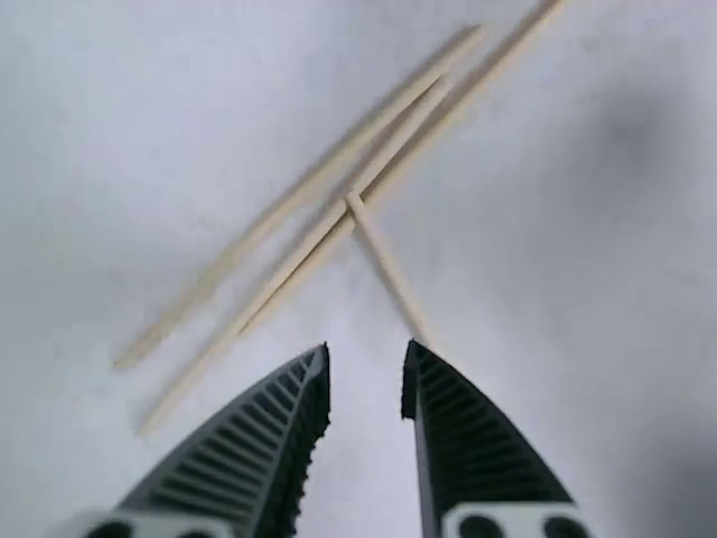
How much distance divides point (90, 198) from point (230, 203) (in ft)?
0.18

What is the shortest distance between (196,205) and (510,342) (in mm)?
139

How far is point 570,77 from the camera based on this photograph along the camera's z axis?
183 millimetres

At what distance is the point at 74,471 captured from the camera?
0.771 ft

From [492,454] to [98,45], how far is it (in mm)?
192

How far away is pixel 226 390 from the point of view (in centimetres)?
22.0

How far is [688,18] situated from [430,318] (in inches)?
5.61

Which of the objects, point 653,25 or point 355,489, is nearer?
point 653,25

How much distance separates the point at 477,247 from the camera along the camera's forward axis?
0.20 m

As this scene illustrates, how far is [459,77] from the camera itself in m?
0.18

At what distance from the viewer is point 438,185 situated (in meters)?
0.19

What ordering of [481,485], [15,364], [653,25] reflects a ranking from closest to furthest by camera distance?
[481,485], [653,25], [15,364]

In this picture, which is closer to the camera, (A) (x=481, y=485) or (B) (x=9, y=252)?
(A) (x=481, y=485)

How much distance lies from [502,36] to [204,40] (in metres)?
0.11

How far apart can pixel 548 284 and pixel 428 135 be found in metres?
0.08

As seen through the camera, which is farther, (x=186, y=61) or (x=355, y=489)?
(x=355, y=489)

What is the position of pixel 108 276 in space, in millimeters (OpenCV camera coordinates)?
(-103, 2, 209)

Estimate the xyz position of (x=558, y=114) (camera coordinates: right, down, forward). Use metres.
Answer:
(0.073, -0.057, 0.187)

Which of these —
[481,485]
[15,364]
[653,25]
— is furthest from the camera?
[15,364]

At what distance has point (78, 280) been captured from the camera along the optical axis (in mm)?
210

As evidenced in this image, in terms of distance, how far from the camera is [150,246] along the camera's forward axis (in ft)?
0.67

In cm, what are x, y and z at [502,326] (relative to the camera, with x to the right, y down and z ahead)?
(5.9, 2.3, 20.8)

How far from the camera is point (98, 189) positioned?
20.0 centimetres
